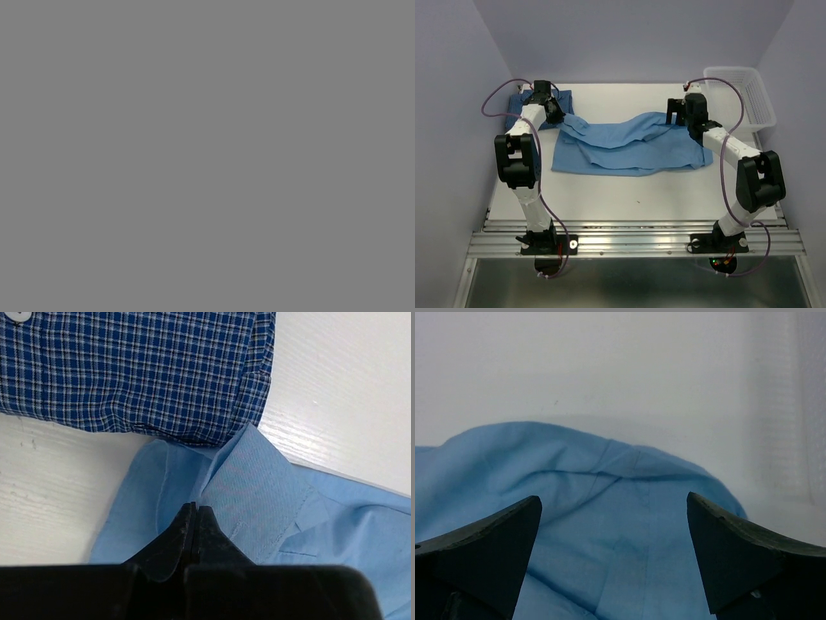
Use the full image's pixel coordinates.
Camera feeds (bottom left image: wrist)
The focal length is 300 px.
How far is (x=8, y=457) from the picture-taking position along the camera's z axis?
19.0cm

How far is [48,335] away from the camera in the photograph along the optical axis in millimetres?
156

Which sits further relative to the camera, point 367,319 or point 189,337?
point 367,319

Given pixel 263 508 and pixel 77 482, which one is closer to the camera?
pixel 263 508

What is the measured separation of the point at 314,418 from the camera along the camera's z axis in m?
0.24

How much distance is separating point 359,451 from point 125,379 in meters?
0.20

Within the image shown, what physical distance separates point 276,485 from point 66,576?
150 millimetres

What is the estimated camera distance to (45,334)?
155mm

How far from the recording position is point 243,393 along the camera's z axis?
187 millimetres

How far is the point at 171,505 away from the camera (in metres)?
0.21

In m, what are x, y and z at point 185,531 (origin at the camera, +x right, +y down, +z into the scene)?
(-0.007, 0.023, 0.104)

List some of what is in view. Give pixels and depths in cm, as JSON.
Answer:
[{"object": "checked shirt", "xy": [115, 359], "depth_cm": 16.9}]

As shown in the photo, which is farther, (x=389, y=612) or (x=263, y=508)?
(x=389, y=612)

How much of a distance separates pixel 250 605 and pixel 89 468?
19.4 centimetres

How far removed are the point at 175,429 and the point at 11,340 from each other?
9.1cm

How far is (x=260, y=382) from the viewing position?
0.19 m

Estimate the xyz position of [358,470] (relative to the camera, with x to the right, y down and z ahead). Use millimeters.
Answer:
(137, 4, 265)

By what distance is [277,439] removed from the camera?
23.6cm
